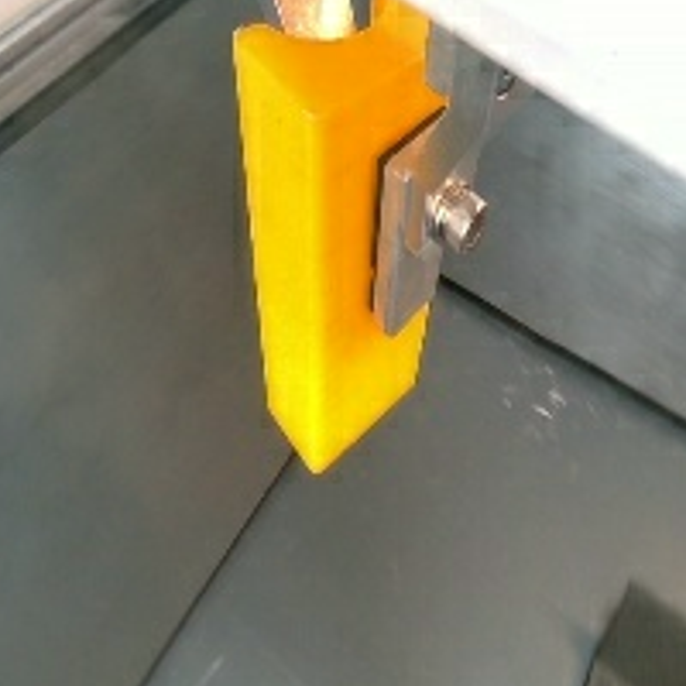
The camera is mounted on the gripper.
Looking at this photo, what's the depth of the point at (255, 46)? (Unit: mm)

From where the picture was taken, the point at (255, 46) is about 115 millimetres away.

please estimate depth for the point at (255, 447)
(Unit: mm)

Relative to the camera, the point at (255, 447) sits at a depth of 349 millimetres.

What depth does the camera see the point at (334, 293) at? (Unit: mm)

The point at (334, 293) has a depth from the camera of 135 millimetres.

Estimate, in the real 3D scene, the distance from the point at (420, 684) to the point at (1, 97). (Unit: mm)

The distance from the point at (420, 684) to the point at (1, 97) is 686 millimetres.

